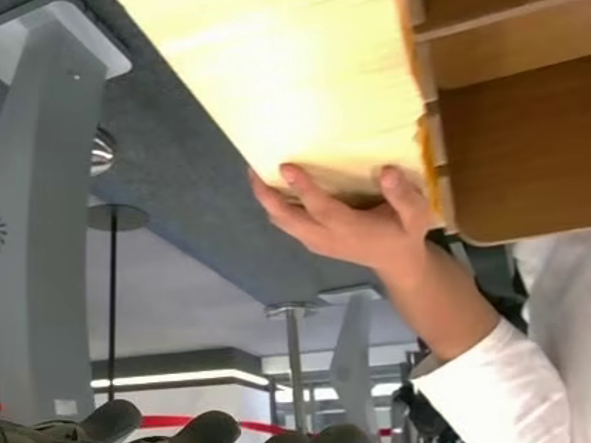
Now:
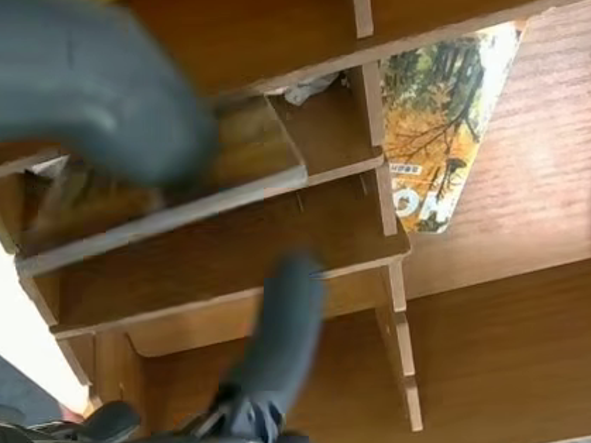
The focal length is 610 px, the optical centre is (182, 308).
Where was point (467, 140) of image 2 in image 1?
out of view
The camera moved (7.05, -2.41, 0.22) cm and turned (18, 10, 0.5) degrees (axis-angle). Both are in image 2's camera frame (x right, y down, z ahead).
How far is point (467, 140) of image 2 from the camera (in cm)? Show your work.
Match in image 1: out of view, so can't triangulate
Estimated depth ≈ 19.1 cm
